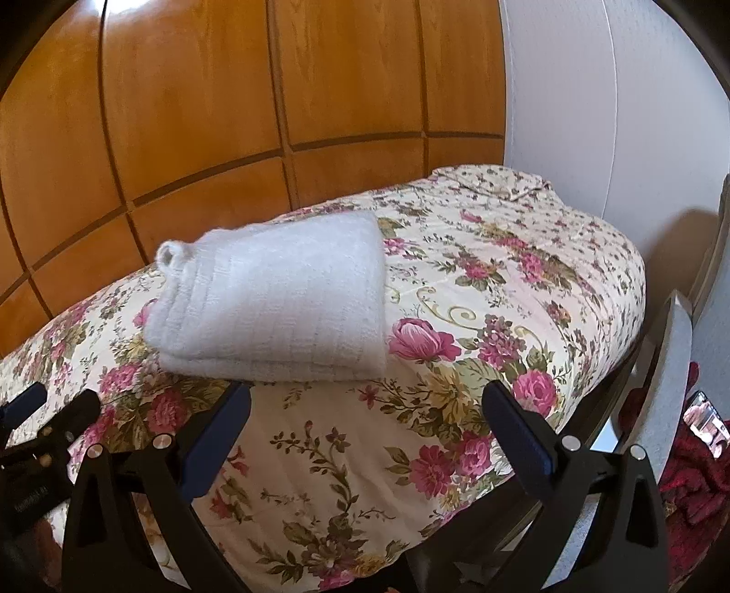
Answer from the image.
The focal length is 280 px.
camera depth of the folded white garment at (x=273, y=297): 9.2 inches
the point at (x=590, y=276) camera depth: 13.0 inches
the floral bedspread at (x=502, y=292) distance from viewpoint: 12.2 inches
the point at (x=252, y=285) / the floral bedspread at (x=502, y=292) distance: 11.0 inches
camera range to the point at (x=158, y=190): 17.5 inches
the point at (x=175, y=410) depth (from camera): 8.1 inches
